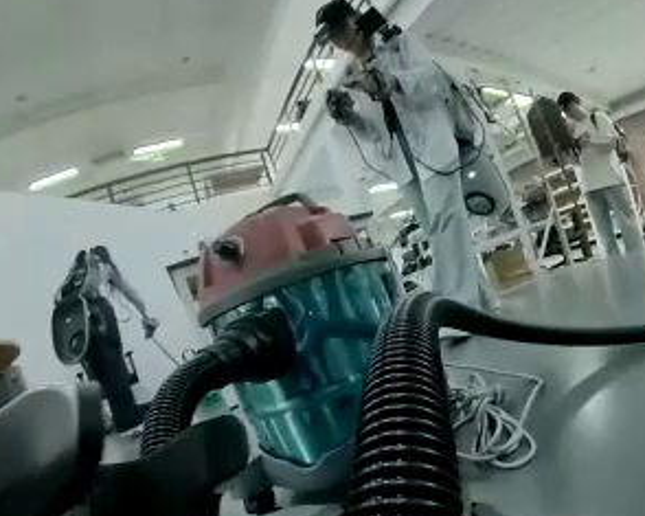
> Tell me how far into the scene the surface at x=395, y=53 sits, measured from the camera. Give it in mm.
1356 mm
> Give a pixel on a red-and-teal vacuum cleaner, and its distance along the optical axis in mm.
x=284, y=326, 418 mm
